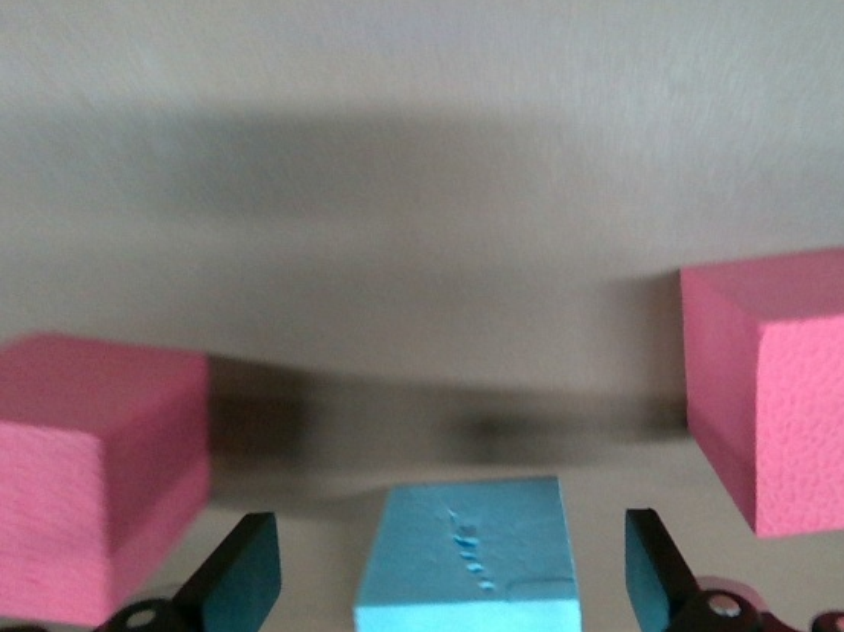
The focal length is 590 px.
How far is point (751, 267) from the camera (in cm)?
18.1
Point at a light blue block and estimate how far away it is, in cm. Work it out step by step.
Pixel: (469, 580)
Edge pixels: (365, 573), (574, 573)
Apparent size = 574 - 365 = 209 px
Actual size ≈ 6.2 cm
Distance from the camera = focal length * actual size / apparent size = 590 * 6.2 / 209 = 17.5 cm
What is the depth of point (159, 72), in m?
0.177
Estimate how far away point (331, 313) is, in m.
0.197
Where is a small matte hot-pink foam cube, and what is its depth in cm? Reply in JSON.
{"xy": [832, 359], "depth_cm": 13.9}
